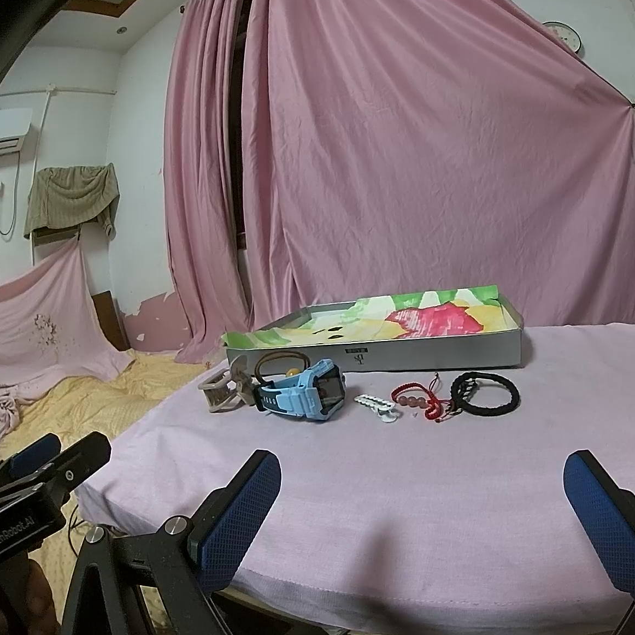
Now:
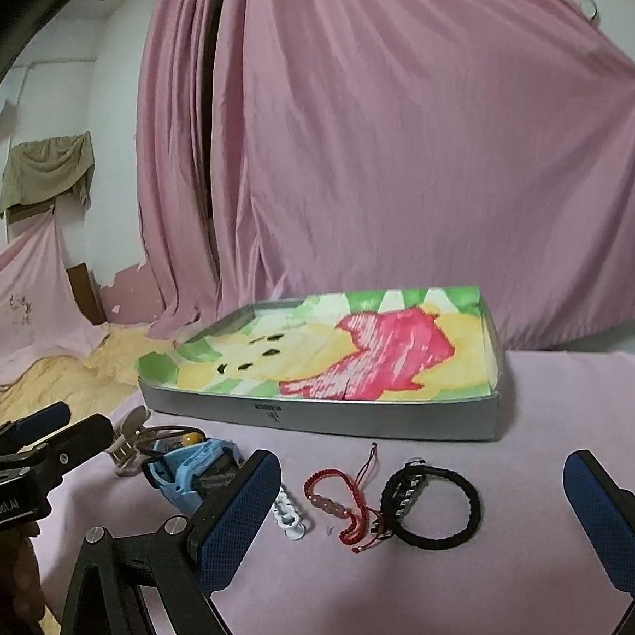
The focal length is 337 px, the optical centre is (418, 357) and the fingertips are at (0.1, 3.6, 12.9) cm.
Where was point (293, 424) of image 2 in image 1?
[373, 366]
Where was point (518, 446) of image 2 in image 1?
[538, 370]
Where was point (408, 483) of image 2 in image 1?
[467, 383]
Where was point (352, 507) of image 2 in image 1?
[430, 400]
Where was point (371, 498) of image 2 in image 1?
[441, 396]
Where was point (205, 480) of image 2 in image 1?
[323, 381]
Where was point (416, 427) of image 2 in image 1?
[465, 357]
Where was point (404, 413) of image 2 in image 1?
[457, 344]
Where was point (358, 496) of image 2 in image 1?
[432, 396]
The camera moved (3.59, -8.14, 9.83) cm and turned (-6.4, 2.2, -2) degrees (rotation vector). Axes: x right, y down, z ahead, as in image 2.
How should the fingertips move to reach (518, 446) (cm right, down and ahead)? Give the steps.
In image 1: (538, 370)
Lens distortion: small
Corrected for the turn = (538, 370) rotated by (6.4, -2.2, 2) degrees = (524, 336)
Shift in y = 336 - 446 = -110 px
Pixels from centre = 336 - 357 = -21 px
Depth = (focal length × move down - pixels from centre × move ahead) / shift = (337 × (-8.14) - (-21) × 9.83) / (-110) = (-2743.18 - (-206.43)) / (-110) = -2536.75 / (-110) = 23.1 cm
Right of the camera ≈ 7.2 cm
Down from the camera ≈ 6.5 cm
Offset = (right, down, depth) - fingertips = (7.2, 6.5, 23.1) - (0.1, 3.6, 12.9) = (7.1, 2.9, 10.2) cm
Is that point where the fingertips would close? no
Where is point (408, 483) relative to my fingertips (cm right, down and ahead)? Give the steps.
In image 1: (467, 383)
Lens distortion: small
Corrected for the turn = (467, 383) rotated by (6.4, -2.2, 2) degrees = (453, 347)
Shift in y = 347 - 483 = -136 px
Pixels from centre = 347 - 357 = -10 px
Depth = (focal length × move down - pixels from centre × move ahead) / shift = (337 × (-8.14) - (-10) × 9.83) / (-136) = (-2743.18 - (-98.3)) / (-136) = -2644.88 / (-136) = 19.4 cm
Right of the camera ≈ -0.6 cm
Down from the camera ≈ 7.7 cm
Offset = (right, down, depth) - fingertips = (-0.6, 7.7, 19.4) - (0.1, 3.6, 12.9) = (-0.7, 4.1, 6.5) cm
Is that point where the fingertips would close? no
